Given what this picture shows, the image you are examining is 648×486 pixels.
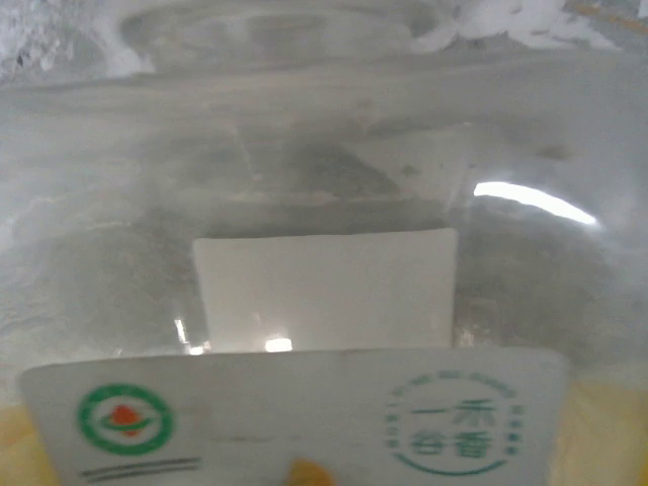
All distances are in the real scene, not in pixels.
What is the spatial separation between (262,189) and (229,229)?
1.3cm

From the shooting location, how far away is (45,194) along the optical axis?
92mm

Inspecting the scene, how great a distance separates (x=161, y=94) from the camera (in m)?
0.08

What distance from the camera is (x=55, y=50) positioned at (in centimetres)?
8.1

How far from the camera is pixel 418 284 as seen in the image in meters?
0.09

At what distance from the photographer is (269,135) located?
8.5 cm

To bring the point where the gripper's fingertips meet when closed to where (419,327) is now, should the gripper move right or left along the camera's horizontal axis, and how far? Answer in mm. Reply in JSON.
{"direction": "right", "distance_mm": 22}

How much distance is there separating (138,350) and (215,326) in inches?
0.95

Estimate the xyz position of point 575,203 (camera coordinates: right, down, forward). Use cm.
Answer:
(5.5, -0.9, 8.6)

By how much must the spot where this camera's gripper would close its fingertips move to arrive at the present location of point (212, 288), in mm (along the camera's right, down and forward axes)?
(-29, -24, 4)

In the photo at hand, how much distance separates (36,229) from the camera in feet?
0.31

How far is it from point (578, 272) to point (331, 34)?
0.08m

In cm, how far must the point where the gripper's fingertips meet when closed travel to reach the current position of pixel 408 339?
2.3

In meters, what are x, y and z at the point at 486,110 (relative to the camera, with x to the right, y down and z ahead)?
(0.033, -0.027, 0.081)

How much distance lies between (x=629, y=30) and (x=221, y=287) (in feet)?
0.33

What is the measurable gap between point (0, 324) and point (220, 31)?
0.10 metres

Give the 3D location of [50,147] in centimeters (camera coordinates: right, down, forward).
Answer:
(-6.2, -2.2, 8.8)

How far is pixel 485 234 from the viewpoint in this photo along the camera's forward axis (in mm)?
90

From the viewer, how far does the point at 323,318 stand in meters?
0.10

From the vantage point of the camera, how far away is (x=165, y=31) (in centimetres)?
7.9

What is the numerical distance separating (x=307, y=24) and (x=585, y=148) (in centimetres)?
6.3
